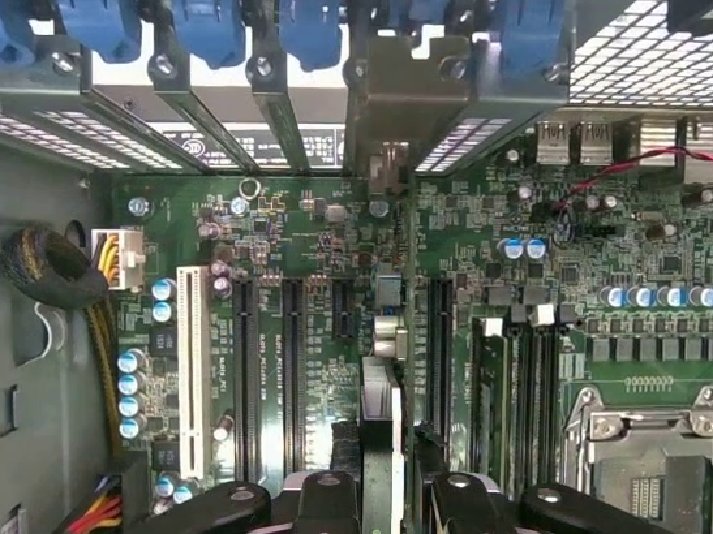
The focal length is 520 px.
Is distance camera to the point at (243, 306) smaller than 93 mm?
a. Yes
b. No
b.
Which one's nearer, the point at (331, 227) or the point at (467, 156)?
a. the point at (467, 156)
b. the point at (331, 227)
a.
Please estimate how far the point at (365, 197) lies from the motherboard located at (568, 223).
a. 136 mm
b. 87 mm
b.
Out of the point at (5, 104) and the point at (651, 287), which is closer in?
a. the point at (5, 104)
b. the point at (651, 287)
a.
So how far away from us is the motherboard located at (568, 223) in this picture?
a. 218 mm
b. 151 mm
a.
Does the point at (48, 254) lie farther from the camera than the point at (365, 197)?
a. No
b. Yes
a.
